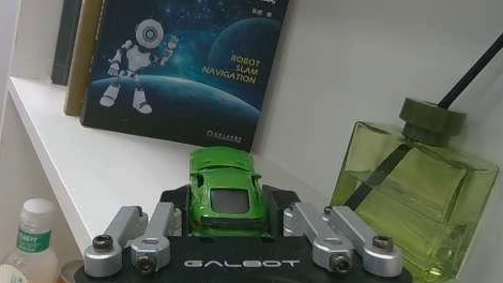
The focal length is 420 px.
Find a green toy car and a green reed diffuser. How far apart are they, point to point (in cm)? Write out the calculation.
Green toy car: pixel (227, 202), depth ≈ 20.1 cm
Green reed diffuser: pixel (420, 191), depth ≈ 28.2 cm
Offset across the image ≈ 13.5 cm
Depth offset = 28.2 - 20.1 = 8.1 cm
Distance = √(offset across the image² + depth offset²) = √(13.5² + 8.1²) = 15.7 cm
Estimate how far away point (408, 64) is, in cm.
34.2
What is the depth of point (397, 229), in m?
0.294
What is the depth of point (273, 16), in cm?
45.0
